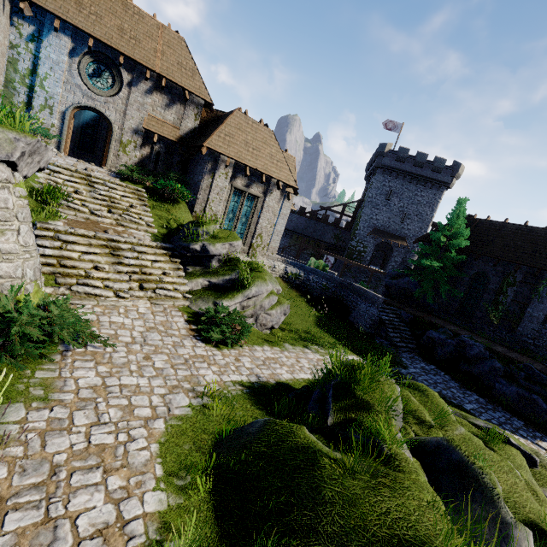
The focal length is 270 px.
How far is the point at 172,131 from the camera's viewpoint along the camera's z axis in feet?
55.2

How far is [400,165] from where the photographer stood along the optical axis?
127 feet

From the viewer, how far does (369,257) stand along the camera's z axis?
4125 cm

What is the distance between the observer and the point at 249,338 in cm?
1080

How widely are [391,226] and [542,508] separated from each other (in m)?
37.6

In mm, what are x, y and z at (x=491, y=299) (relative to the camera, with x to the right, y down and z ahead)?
(17117, 2043, 21438)

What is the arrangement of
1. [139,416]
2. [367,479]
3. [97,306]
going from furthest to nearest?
[97,306] → [139,416] → [367,479]

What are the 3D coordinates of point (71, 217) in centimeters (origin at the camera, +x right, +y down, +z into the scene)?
(-767, -212, 1038)

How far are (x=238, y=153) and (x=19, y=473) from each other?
640 inches

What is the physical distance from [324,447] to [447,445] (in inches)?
152

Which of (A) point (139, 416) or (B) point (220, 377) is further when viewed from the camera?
(B) point (220, 377)

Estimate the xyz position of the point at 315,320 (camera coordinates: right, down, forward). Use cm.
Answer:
(274, 307, 1769)

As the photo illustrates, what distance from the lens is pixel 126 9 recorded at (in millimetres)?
14938

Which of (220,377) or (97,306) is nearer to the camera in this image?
(220,377)

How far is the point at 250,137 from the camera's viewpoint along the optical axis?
57.4ft

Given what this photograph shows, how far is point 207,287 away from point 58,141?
1151 cm

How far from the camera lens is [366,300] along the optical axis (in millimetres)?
19891

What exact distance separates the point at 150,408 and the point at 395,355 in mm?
13937

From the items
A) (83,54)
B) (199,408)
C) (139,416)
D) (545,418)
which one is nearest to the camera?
(139,416)

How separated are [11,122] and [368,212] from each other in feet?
132

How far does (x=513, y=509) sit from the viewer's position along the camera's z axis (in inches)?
255

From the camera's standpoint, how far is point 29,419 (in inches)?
171

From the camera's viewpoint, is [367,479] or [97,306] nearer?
[367,479]
